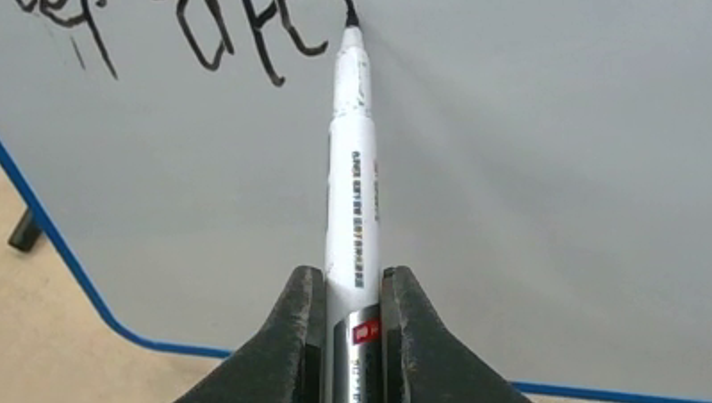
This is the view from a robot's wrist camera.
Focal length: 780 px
Prompt: depth of the white marker near (350, 157)
Response: 15.3cm

Prompt: In this picture, how far from the camera is the whiteboard near (662, 86)?
Response: 17.8cm

Prompt: Distance of pixel (534, 289) from the lens?
Response: 23.7cm

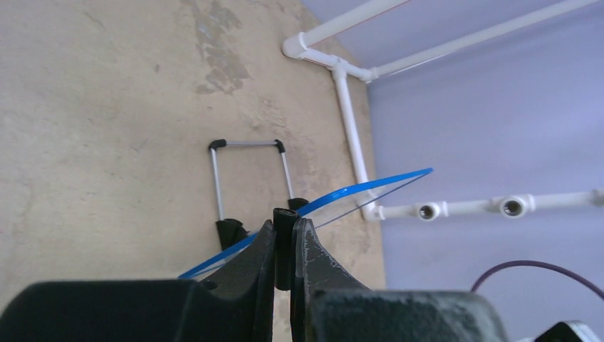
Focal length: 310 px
Prompt: depth of pixel (404, 219)
Response: 83.1cm

Prompt: In this picture, how far from the camera is pixel (473, 278)?
Response: 70.6cm

Prompt: Distance of pixel (182, 81) from the lens?
Response: 37.4cm

